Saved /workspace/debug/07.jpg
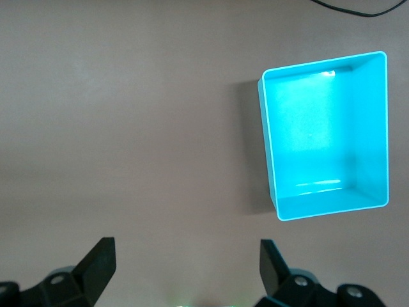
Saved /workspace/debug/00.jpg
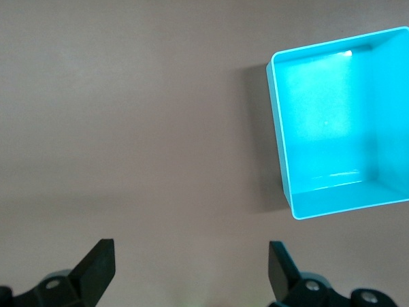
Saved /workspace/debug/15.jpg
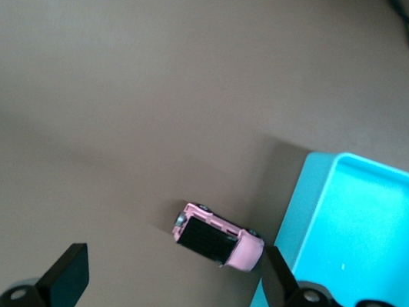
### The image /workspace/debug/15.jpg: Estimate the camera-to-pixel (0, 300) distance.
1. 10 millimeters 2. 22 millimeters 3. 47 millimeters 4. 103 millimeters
4

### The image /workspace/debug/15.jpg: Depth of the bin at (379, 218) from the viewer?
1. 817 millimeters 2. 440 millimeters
2

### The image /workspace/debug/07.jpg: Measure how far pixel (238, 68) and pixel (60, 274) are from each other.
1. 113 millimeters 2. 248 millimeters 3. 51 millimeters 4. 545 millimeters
4

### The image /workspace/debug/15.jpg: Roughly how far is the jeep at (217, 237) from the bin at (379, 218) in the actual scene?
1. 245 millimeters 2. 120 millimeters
1

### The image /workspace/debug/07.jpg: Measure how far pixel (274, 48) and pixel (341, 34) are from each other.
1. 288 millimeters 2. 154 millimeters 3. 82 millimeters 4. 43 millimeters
2

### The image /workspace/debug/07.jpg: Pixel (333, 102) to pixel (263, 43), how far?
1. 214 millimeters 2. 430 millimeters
1

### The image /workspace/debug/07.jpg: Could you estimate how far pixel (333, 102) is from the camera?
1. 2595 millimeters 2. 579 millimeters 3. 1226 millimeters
2

